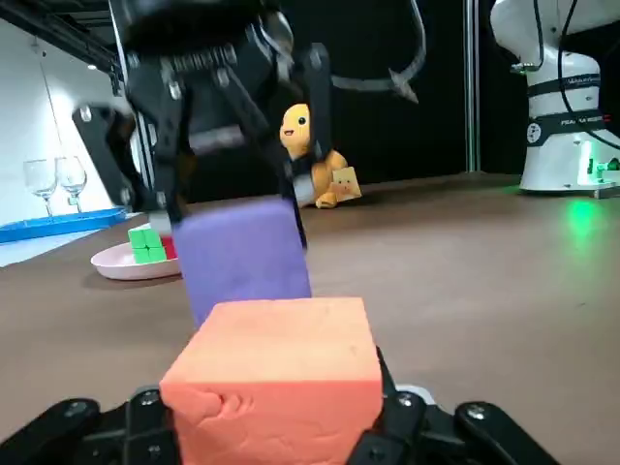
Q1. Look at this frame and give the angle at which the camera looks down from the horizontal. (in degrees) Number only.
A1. 12

